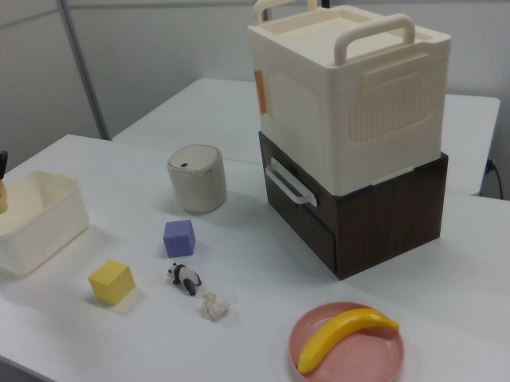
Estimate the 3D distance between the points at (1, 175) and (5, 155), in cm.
4.7
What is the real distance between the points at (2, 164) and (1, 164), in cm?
0.3
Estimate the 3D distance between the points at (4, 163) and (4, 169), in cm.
1.3
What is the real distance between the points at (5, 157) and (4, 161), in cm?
1.0
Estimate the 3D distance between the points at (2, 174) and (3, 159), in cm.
3.6
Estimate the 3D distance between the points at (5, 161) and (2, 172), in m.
0.027
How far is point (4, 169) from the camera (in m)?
1.066
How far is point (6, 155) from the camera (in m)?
1.061
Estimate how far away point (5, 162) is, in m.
1.060
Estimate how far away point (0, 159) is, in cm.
105.7
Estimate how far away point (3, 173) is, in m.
1.067
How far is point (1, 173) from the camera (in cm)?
106.6
